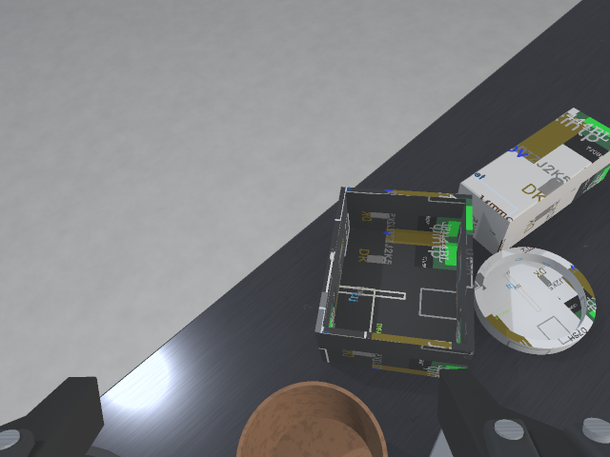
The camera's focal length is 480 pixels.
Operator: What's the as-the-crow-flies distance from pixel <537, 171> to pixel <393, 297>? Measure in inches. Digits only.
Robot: 4.6
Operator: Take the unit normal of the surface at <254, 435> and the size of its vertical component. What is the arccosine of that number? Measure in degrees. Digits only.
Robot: 89
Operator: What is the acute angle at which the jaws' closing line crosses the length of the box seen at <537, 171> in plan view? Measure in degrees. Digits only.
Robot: 33
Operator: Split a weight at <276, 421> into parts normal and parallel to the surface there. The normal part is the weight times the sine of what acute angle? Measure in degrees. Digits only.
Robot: 4
